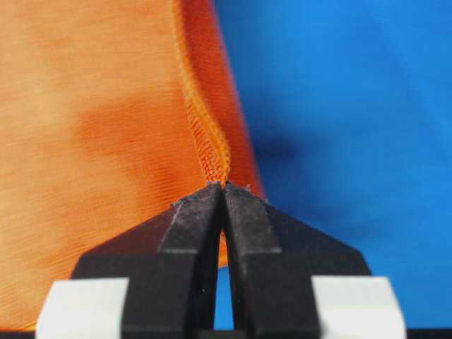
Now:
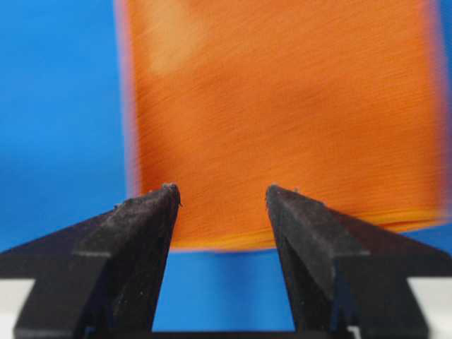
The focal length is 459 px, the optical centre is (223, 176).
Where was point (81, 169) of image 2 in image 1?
out of view
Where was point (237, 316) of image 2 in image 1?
out of view
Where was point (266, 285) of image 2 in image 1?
out of view
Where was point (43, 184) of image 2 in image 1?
out of view
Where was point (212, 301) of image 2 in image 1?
out of view
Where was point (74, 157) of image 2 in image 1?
out of view
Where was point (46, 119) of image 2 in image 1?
out of view
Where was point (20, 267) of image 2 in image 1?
on the gripper
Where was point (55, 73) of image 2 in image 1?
out of view
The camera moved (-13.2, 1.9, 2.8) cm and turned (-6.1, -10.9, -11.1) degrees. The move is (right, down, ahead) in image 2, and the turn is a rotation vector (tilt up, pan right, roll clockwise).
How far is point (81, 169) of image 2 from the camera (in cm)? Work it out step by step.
Match in image 1: out of view, so can't triangulate
Estimated depth ≈ 25.2 cm
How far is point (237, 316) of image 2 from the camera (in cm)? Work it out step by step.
Match in image 1: out of view, so can't triangulate
Estimated depth ≈ 22.1 cm
